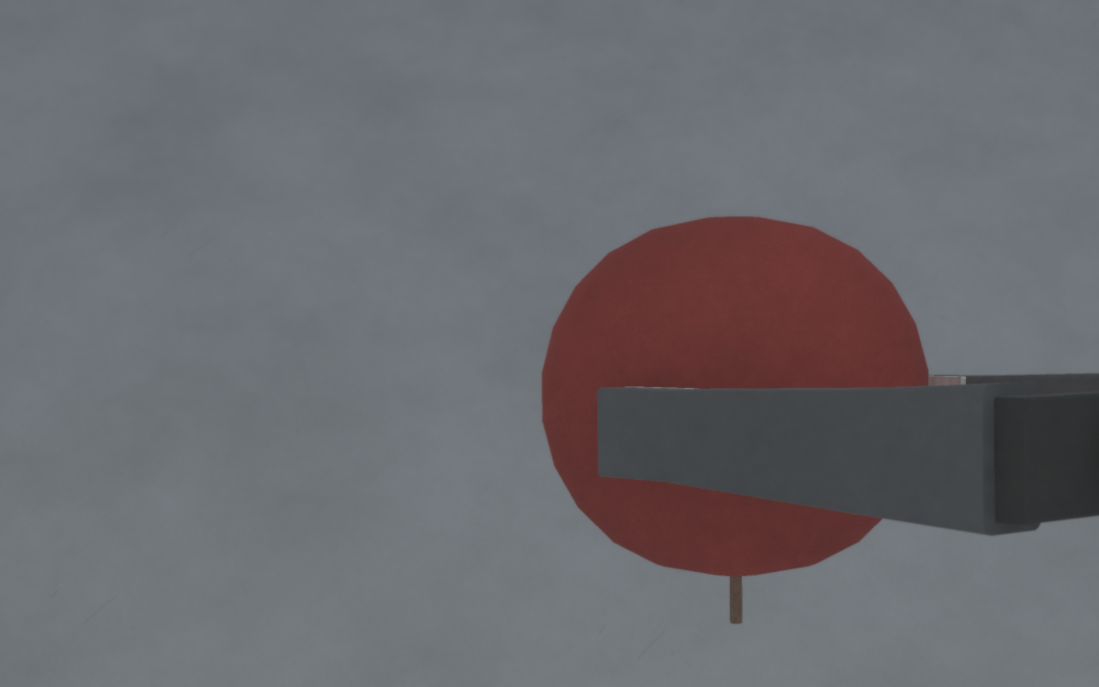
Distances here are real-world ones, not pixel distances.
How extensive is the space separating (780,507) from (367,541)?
1.158 feet

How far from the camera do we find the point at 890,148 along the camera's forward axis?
2.990ft

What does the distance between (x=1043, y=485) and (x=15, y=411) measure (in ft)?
1.769

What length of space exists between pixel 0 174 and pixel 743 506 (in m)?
0.548

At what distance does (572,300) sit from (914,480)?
0.121m

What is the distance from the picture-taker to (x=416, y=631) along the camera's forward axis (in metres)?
0.729

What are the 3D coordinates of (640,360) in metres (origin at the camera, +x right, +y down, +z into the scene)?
(0.017, 0.003, 0.421)

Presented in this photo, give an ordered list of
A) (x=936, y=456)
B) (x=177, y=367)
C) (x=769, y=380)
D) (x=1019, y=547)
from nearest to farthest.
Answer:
(x=936, y=456) < (x=769, y=380) < (x=1019, y=547) < (x=177, y=367)

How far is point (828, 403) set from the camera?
1.165 feet

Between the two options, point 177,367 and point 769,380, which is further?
point 177,367

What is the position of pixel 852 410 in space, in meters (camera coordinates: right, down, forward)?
(0.047, 0.010, 0.350)

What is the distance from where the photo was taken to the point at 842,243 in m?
0.445

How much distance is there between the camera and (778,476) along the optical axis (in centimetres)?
36.8

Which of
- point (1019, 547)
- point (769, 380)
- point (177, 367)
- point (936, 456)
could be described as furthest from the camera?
point (177, 367)

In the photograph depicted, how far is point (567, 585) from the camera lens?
0.743 m

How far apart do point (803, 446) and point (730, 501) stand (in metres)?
0.061

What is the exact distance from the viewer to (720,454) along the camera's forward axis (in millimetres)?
383

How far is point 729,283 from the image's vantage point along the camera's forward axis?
42.2 centimetres

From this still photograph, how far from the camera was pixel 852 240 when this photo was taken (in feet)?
2.855

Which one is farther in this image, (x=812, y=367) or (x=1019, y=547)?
(x=1019, y=547)

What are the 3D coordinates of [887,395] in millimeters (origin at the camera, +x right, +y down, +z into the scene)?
(52, 8, 344)

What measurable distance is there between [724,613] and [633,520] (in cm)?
31.1
